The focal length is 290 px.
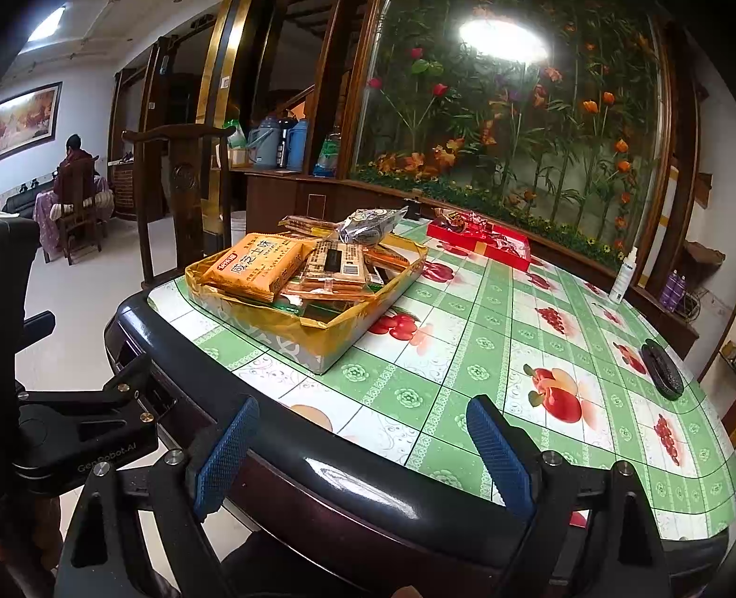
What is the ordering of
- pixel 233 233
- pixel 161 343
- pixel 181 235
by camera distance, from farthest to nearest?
1. pixel 233 233
2. pixel 181 235
3. pixel 161 343

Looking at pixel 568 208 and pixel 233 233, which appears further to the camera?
pixel 233 233

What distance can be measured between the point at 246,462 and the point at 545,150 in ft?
5.527

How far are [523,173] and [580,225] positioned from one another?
1.393 feet

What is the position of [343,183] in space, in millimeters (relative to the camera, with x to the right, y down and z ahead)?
(-139, -668, 1576)

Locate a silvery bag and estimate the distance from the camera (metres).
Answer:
[372, 226], 0.325 metres

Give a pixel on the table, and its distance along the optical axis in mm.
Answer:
[367, 466], 150 mm

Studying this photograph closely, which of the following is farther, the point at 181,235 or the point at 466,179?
the point at 466,179

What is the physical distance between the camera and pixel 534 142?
3.826 feet

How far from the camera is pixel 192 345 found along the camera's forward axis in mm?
208

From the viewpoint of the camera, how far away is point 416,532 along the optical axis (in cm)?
12.0

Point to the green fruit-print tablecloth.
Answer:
(484,330)

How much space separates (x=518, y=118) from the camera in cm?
113.6

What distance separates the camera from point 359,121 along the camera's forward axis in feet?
4.847

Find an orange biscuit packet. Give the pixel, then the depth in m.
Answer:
(253,268), 0.243 m

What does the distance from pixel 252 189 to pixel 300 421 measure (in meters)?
1.838

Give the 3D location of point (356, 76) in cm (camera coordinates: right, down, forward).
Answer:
(-6.1, -130.0, 132.0)

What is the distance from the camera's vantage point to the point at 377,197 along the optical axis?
1558mm

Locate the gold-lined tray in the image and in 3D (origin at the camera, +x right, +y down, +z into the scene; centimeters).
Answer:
(320, 330), at (-3.4, 2.3, 20.3)

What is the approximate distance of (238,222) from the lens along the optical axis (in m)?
1.935

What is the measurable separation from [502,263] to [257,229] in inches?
63.35

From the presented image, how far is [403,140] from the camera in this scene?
144.5 centimetres

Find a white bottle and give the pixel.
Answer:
(622, 273)
